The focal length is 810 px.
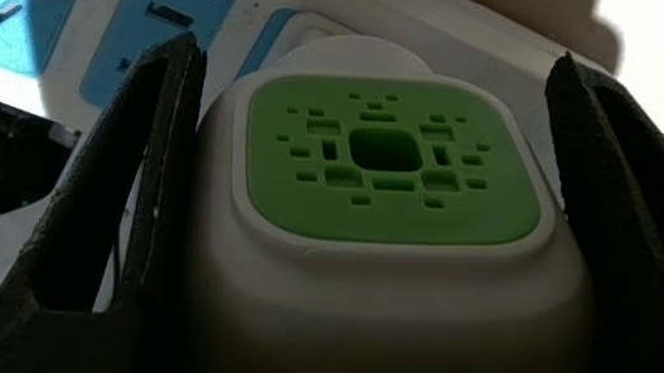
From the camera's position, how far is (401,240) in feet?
0.27

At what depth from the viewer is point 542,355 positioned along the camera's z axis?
0.08 meters

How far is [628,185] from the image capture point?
8.8cm

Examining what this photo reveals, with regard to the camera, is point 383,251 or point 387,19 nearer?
point 383,251

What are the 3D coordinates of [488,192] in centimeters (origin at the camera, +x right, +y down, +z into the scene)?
(1.6, 0.0, 8.8)

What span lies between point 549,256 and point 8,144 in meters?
0.91

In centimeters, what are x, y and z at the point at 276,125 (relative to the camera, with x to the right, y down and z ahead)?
(-0.6, -0.7, 9.1)

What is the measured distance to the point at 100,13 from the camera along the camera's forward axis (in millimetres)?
167

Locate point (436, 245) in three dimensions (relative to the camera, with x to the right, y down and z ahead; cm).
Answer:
(1.0, 0.6, 8.2)

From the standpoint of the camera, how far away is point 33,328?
73 millimetres

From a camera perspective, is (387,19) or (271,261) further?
(387,19)

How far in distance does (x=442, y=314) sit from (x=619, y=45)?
5.53 inches

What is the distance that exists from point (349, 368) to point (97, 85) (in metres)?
0.12

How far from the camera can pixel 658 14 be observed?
7.69 inches

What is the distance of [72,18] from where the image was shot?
16.7 cm

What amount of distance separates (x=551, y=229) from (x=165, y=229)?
1.58 inches

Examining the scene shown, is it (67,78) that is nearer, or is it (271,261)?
(271,261)

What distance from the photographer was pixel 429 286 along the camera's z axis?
0.08 metres

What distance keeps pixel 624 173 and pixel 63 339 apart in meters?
0.06

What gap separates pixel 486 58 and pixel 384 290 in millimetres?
101

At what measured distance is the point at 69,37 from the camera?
0.554ft
